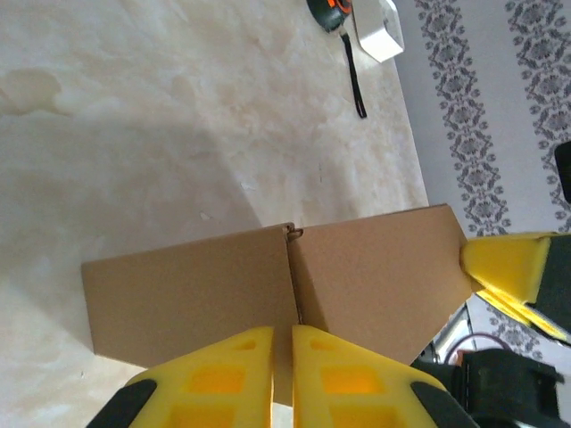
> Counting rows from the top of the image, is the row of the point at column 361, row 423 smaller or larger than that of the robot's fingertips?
The row number is larger for the point at column 361, row 423.
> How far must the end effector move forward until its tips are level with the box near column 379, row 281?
27 mm ahead.
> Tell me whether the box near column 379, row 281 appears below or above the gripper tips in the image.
In the image, the box near column 379, row 281 is above the gripper tips.
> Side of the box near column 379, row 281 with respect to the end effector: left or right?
Pretty sure it's right.
